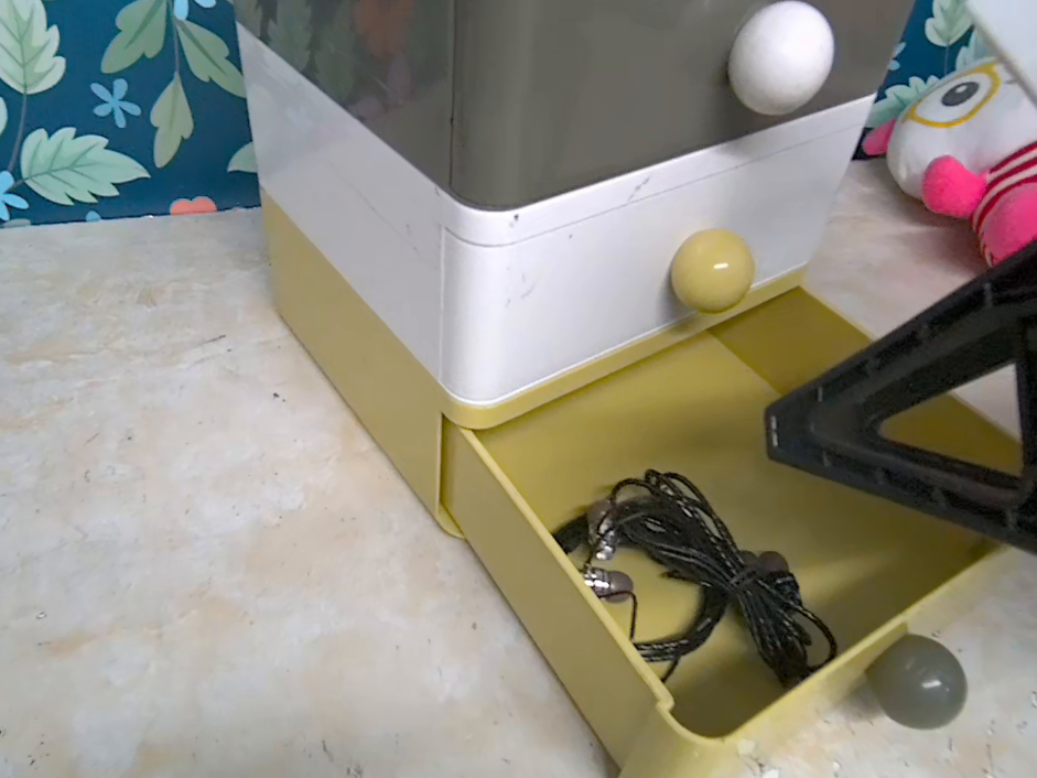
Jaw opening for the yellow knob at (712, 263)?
Approximately 3 cm.
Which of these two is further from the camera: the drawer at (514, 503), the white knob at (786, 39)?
The drawer.
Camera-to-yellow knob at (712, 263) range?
Approximately 26 cm.
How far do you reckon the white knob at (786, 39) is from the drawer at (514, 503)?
Approximately 16 cm.
